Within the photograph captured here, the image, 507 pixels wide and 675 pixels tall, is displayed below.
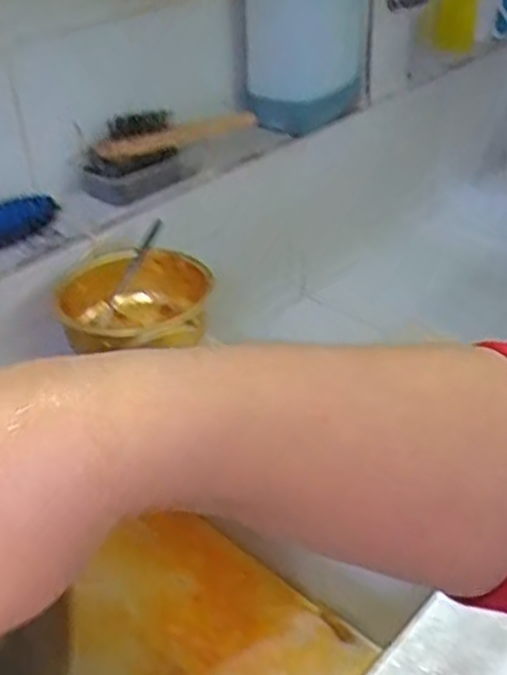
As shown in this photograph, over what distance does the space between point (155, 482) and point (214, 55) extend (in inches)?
35.03

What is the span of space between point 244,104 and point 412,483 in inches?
34.19

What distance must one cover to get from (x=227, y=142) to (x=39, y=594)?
89.2 centimetres

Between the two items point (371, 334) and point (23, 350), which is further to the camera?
point (371, 334)

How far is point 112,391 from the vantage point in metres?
0.198

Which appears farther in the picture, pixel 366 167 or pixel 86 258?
pixel 366 167

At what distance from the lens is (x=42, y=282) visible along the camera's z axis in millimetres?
819

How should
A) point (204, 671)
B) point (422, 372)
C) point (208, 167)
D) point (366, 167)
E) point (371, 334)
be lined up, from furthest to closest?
point (371, 334)
point (366, 167)
point (208, 167)
point (204, 671)
point (422, 372)

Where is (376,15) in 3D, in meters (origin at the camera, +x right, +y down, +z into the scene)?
(0.164, -0.428, 0.993)

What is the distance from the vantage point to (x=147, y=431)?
7.70 inches

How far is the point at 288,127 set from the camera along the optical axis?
1013 mm

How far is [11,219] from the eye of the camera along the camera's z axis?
2.723ft

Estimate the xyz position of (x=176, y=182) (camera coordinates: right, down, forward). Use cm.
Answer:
(-9.3, -18.8, 91.6)

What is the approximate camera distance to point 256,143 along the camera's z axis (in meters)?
1.029

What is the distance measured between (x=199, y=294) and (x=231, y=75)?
330mm

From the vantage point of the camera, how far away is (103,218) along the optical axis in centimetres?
89.5

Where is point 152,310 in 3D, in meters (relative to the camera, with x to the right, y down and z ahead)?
(-0.117, -0.032, 0.888)

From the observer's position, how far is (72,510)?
7.51 inches

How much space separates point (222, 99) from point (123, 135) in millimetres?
181

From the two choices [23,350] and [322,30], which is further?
[322,30]

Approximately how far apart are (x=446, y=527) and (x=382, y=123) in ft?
3.096

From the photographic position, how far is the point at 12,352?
2.636ft

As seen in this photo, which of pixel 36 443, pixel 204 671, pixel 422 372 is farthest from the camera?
pixel 204 671
